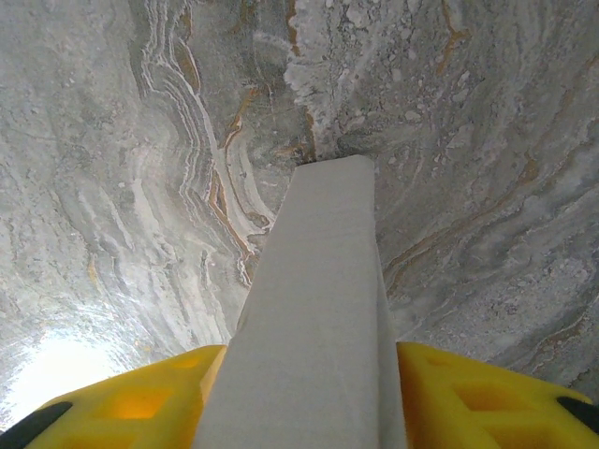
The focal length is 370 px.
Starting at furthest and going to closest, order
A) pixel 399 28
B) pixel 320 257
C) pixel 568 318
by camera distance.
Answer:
pixel 568 318 > pixel 399 28 > pixel 320 257

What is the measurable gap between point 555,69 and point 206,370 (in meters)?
0.139

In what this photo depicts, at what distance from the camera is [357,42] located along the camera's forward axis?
115mm

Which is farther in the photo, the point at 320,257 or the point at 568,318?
the point at 568,318

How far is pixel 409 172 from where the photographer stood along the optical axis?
0.144 metres

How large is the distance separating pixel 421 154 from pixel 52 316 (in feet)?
0.678

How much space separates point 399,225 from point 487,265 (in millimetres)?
51

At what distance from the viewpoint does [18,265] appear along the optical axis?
0.175 m

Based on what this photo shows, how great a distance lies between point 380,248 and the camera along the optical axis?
16.8 cm

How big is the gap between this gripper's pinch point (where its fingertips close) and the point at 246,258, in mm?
86

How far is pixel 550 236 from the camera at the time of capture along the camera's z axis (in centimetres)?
16.3

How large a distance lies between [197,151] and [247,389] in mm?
98

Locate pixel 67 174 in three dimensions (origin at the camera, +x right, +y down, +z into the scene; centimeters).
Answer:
(-9.4, -2.0, 14.5)

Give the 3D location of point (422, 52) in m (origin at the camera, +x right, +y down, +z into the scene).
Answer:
(0.038, -0.055, 0.117)

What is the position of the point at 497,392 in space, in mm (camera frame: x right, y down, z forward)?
(37, 32, 69)

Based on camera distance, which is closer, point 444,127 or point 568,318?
point 444,127

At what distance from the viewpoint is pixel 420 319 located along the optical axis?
19.9 cm

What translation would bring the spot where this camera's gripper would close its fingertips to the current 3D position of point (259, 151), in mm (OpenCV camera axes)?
(-18, -63, 45)

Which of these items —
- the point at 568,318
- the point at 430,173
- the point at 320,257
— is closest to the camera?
the point at 320,257

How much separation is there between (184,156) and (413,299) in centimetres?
13.0

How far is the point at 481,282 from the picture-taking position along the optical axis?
18.1 centimetres

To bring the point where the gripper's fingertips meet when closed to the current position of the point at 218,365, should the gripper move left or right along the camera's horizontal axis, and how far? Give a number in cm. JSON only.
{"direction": "left", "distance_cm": 2.0}

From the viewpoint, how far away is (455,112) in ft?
0.423

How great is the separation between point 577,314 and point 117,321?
0.821 feet

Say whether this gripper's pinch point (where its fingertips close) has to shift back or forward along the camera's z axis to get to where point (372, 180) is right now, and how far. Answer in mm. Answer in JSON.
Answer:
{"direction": "forward", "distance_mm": 29}

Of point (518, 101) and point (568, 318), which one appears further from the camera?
point (568, 318)

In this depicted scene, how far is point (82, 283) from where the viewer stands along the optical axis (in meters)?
0.183
